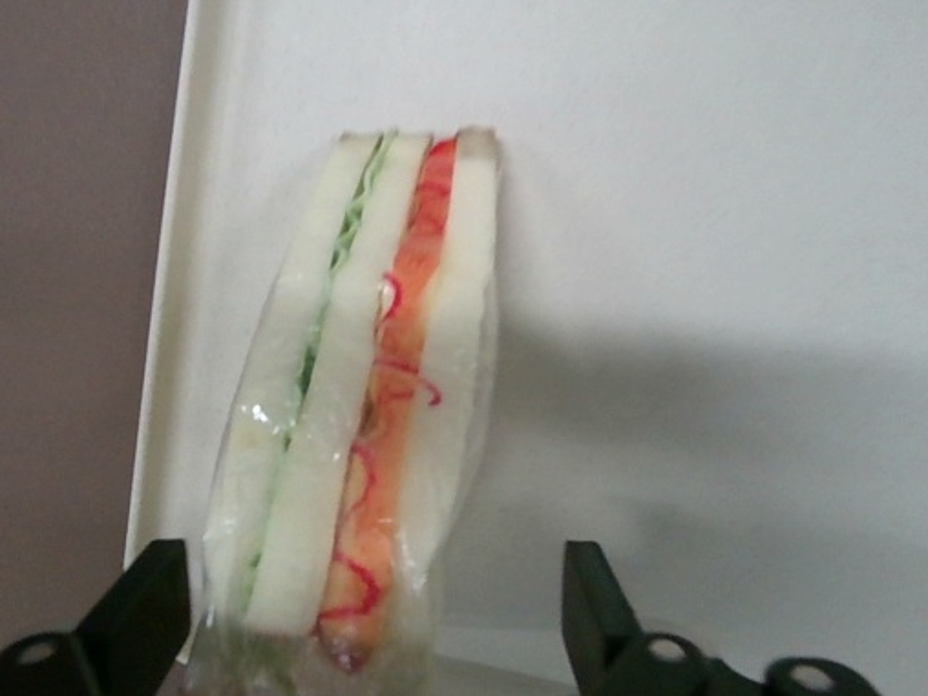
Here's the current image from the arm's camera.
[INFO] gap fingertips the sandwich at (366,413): 4 cm
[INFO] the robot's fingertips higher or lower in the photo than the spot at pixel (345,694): higher
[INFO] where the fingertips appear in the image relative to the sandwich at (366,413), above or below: below
